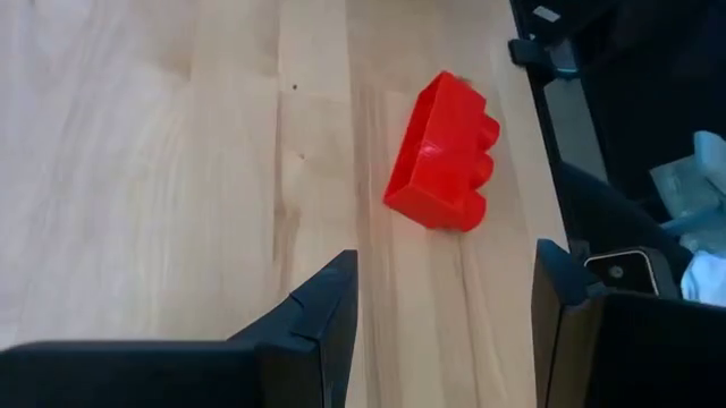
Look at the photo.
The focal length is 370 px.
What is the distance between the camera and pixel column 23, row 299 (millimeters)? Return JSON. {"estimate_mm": 127}
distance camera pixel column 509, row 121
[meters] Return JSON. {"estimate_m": 0.285}
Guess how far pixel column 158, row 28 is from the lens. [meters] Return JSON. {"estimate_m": 0.180}
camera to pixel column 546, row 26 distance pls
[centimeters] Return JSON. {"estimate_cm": 34.8}
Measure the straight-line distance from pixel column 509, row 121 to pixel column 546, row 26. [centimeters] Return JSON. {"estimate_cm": 13.7}
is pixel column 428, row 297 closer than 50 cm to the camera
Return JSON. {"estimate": true}
